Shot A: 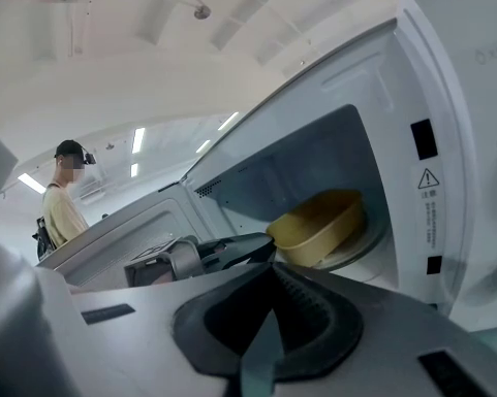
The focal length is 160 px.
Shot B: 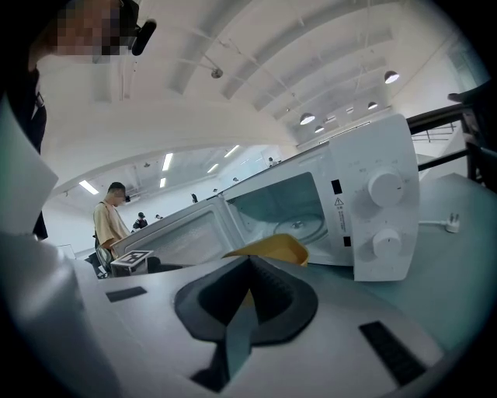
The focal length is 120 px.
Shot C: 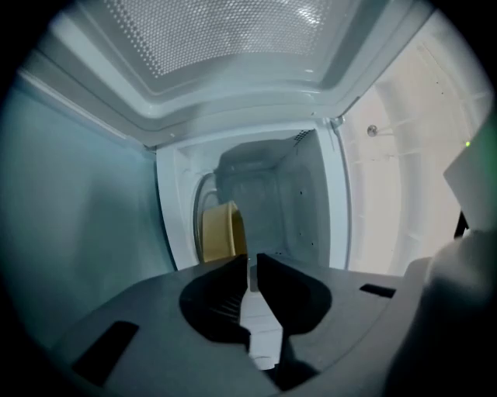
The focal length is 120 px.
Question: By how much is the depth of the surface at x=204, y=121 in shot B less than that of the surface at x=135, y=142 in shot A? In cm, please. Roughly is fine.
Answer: 93

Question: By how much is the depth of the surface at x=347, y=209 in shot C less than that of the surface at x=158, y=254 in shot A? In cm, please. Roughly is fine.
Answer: 4

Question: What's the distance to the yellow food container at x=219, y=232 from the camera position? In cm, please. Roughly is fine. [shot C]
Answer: 15

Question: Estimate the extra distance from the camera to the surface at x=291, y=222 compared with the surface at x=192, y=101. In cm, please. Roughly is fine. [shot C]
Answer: 25

